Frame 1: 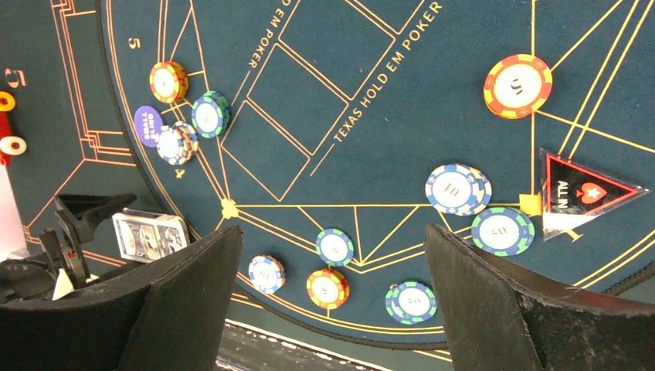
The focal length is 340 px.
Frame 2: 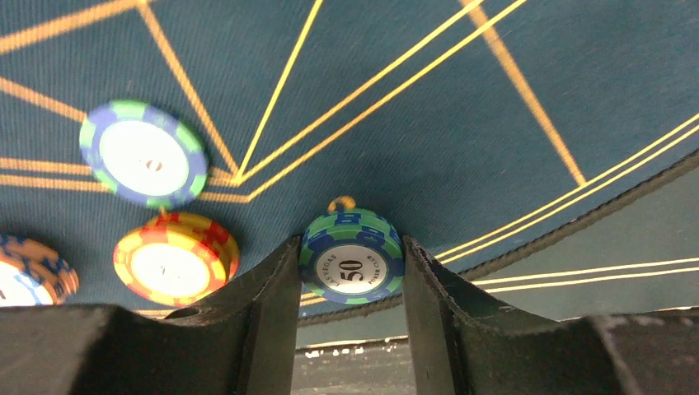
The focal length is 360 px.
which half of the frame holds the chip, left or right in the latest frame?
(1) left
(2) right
1
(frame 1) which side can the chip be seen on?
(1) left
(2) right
2
